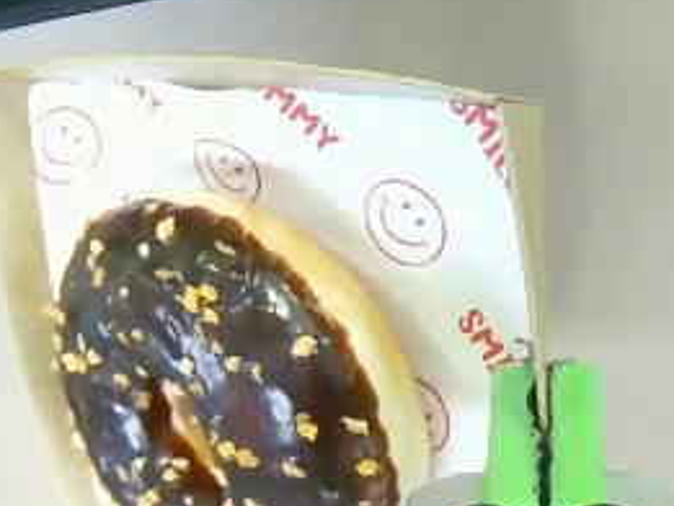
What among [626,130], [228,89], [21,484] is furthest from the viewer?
[21,484]

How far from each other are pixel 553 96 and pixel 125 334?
0.187m

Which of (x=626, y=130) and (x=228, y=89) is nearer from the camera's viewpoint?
(x=228, y=89)

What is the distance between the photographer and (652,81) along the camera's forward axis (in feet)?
0.974

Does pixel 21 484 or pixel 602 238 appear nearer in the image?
pixel 602 238

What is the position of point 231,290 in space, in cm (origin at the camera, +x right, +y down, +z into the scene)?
(-1.9, 0.7, 16.4)

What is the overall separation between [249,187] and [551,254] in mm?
185

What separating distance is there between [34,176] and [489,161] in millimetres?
100

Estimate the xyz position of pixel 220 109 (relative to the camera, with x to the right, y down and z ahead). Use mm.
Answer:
(-21, -25, 167)

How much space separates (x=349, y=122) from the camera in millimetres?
159

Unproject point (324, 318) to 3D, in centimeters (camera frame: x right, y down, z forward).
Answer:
(-0.2, 1.1, 15.8)

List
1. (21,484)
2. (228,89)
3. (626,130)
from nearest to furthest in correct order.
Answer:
1. (228,89)
2. (626,130)
3. (21,484)

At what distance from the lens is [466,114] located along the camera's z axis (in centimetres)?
15.2

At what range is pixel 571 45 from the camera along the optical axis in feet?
0.991

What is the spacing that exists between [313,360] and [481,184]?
41 mm

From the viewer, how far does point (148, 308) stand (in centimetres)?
17.4

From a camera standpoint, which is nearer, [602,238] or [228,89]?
[228,89]

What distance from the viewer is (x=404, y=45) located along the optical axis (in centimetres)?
32.1

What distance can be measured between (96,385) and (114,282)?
2.5 centimetres

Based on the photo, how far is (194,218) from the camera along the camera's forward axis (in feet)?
0.547

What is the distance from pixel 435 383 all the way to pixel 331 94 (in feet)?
0.182

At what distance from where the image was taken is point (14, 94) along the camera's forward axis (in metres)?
0.196

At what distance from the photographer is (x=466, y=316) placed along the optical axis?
0.538 feet
